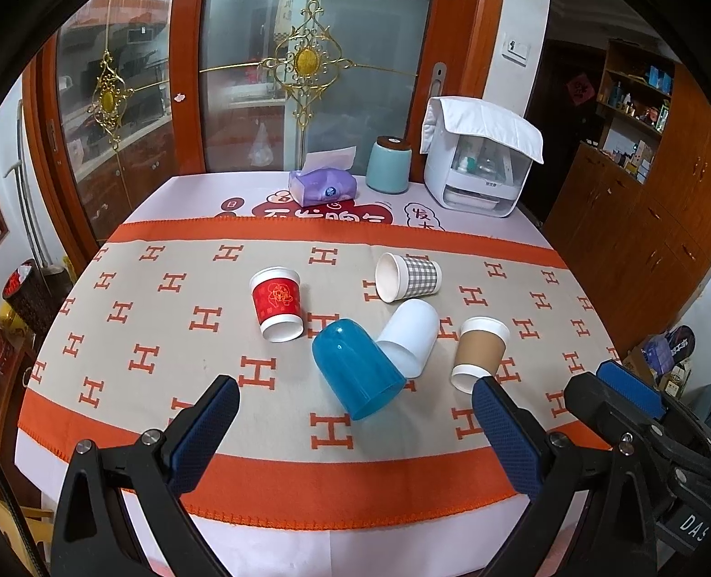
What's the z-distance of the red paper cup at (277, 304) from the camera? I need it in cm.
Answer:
33.2 cm
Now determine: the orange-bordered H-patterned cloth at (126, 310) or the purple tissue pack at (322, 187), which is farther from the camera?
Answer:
The purple tissue pack
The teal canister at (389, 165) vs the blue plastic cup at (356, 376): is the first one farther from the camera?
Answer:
Yep
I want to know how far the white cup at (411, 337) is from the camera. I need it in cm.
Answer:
32.3 cm
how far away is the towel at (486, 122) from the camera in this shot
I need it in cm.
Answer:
51.4 cm
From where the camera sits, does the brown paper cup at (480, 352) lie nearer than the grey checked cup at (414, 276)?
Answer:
Yep
